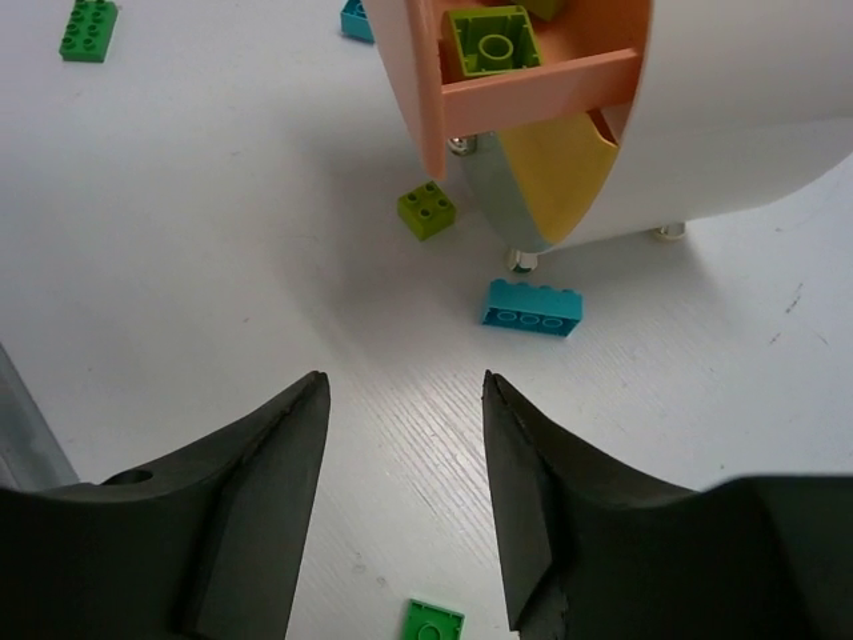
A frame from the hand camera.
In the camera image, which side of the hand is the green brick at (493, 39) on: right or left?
Right.
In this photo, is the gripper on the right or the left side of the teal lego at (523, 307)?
Left.
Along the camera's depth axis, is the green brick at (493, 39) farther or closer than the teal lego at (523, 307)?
Closer.
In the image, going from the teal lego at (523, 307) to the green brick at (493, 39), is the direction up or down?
Up.
